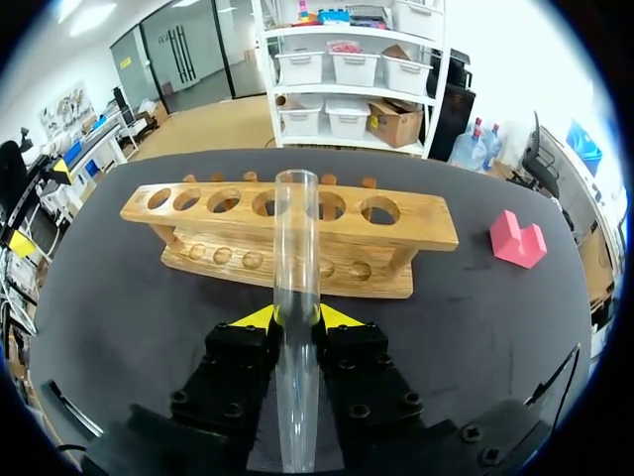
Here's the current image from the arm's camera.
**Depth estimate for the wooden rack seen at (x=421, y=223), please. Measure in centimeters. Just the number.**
9.7

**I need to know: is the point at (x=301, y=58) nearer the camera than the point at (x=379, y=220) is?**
no

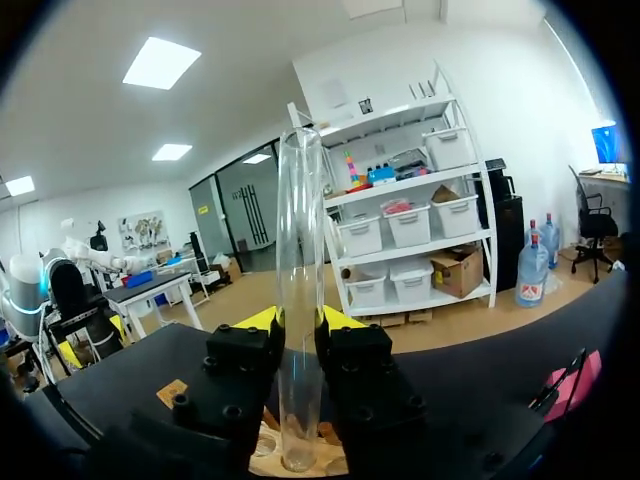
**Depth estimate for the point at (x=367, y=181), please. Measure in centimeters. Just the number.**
136.0

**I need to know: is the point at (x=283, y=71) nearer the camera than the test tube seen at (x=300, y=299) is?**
no

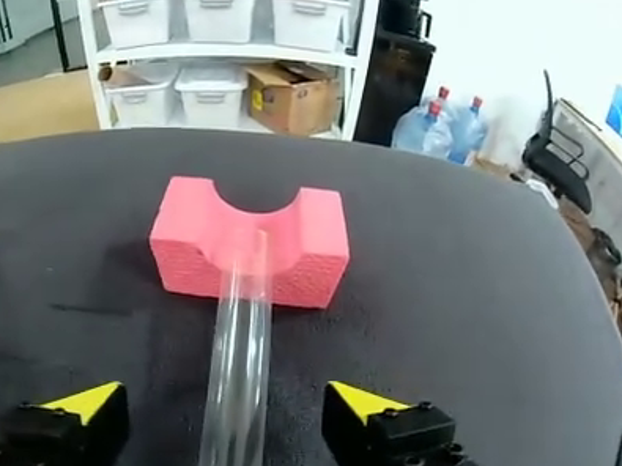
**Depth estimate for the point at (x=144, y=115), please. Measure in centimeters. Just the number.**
131.7

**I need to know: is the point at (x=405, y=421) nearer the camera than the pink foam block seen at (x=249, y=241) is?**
yes

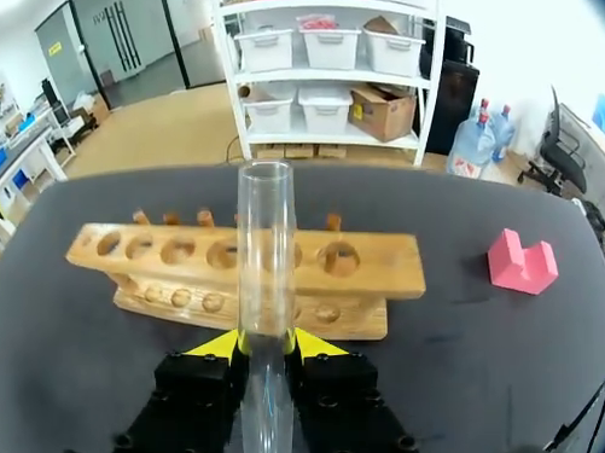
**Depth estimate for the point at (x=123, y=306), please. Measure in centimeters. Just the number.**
18.4

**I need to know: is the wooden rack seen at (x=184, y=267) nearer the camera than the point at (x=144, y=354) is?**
yes

